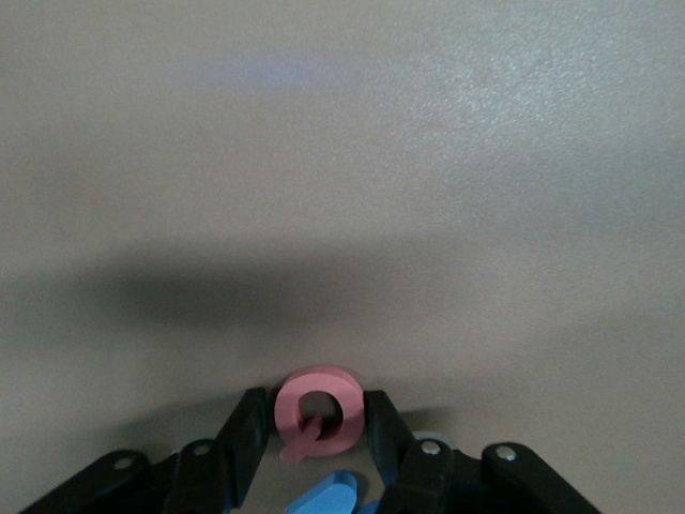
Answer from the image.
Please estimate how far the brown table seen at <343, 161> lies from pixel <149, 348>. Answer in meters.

0.100

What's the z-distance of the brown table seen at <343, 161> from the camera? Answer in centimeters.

14.0

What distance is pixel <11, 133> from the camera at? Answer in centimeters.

14.6

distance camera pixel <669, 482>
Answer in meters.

0.149

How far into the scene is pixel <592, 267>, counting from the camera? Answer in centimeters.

13.9

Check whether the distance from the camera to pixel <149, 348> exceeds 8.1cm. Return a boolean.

true

